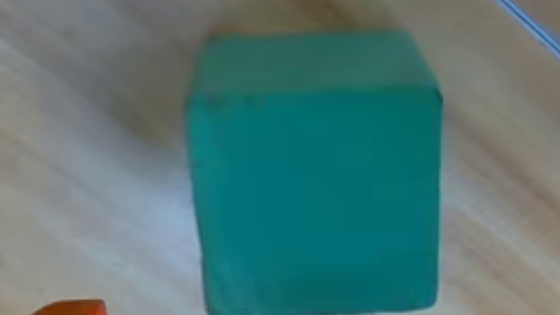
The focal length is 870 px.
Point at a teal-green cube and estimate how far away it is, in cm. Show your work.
Pixel: (318, 126)
Opposite edges: (192, 181), (439, 169)
Apparent size = √((439 − 192)² + (181 − 169)²) = 247 px
True size ≈ 3.9 cm
Depth = focal length × true size / apparent size = 870 × 3.9 / 247 = 13.7 cm
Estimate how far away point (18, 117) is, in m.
0.175
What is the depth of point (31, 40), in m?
0.168
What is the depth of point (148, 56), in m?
0.170
